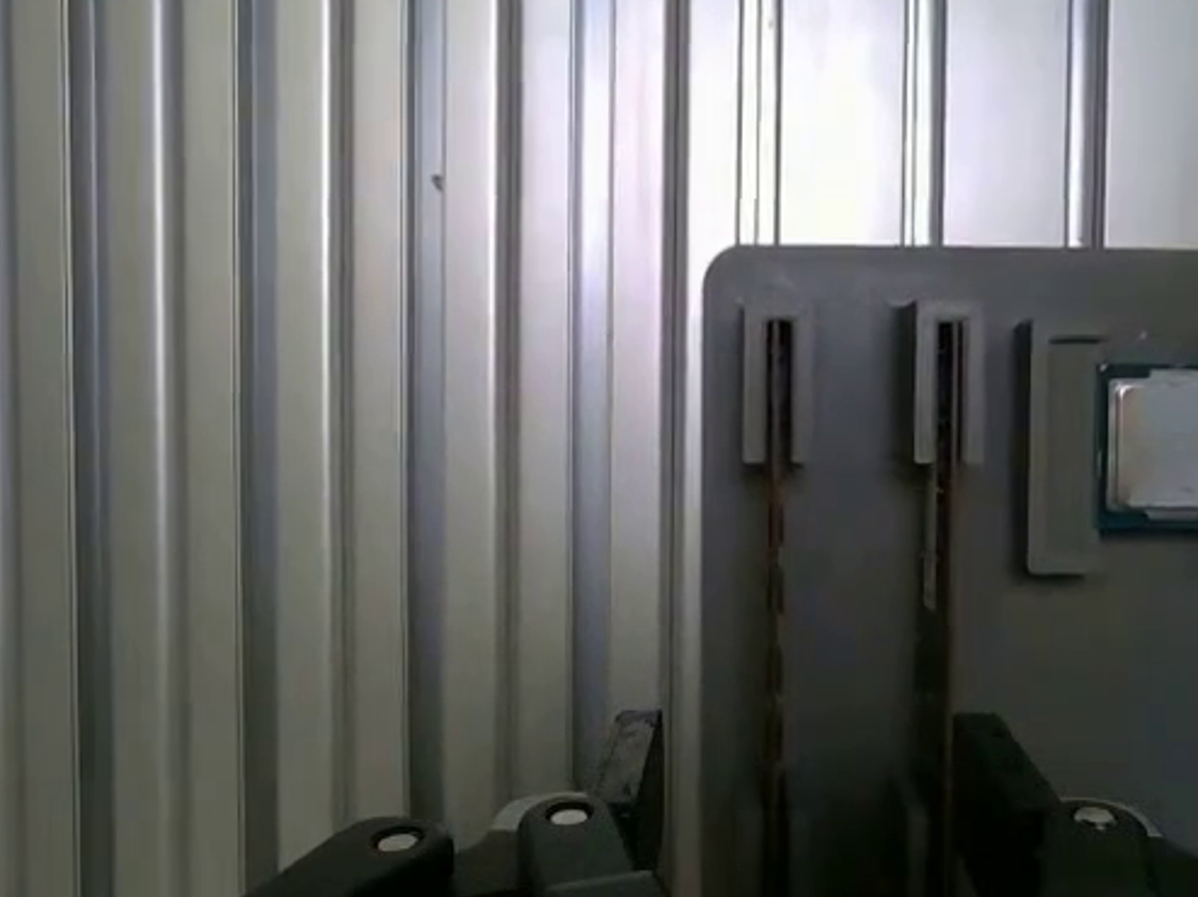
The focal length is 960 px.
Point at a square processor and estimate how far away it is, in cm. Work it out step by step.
Position in the image: (1172, 454)
Edge pixels: (1177, 367), (1177, 527)
Apparent size = 527 − 367 = 160 px
Real size ≈ 3.6 cm
Depth = focal length × real size ÷ apparent size = 960 × 3.6 ÷ 160 = 21.6 cm
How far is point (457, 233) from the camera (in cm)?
22.5
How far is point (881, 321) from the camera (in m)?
0.22
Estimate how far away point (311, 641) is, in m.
0.23
